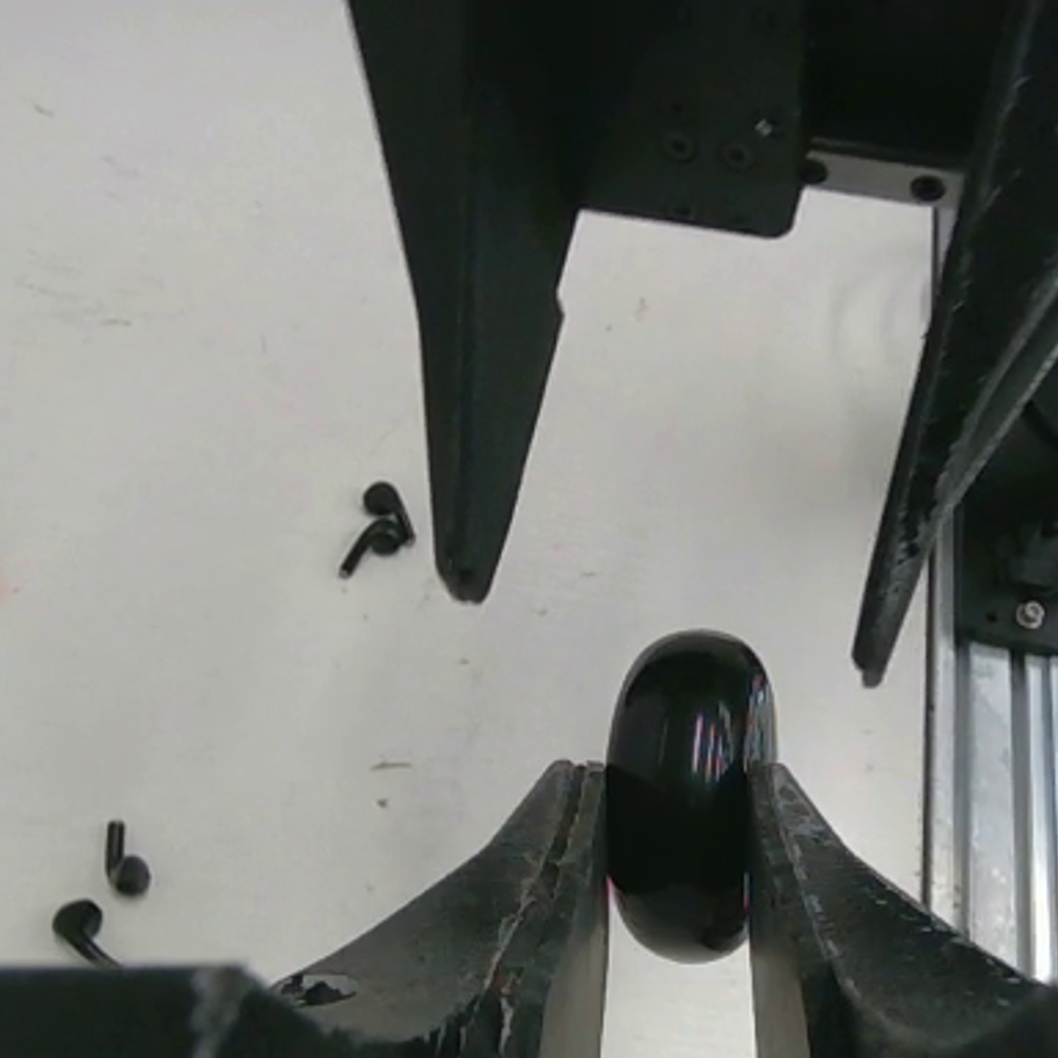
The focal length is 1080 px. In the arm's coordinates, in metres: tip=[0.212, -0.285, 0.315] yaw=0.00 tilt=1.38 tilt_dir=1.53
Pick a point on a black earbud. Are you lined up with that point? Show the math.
Black earbud: at (75, 921)
Going straight down, the gripper lands at: (679, 789)
Offset right in the image ≈ -0.171 m
Offset up in the image ≈ 0.045 m, after correcting for the viewing angle (in raw pixels, the point is below the landing spot)
Image right, in the arm's axes = (cos(yaw), sin(yaw)) = (cos(0.00), sin(0.00)) = (1.000, 0.000)
Image up, in the arm's axes = (-sin(yaw), cos(yaw)) = (0.000, 1.000)
Move = offset right * image right + offset up * image up = -0.171 * (1.000, 0.000) + 0.045 * (0.000, 1.000) = (-0.171, 0.045) m
Target = tip + move = (0.212, -0.285) + (-0.171, 0.045) = (0.041, -0.240) m
Distance to move = sqrt((-0.171)^2 + 0.045^2) = 0.177 m
Lined up (within 0.02 m)? 0.177 >= 0.02, so no
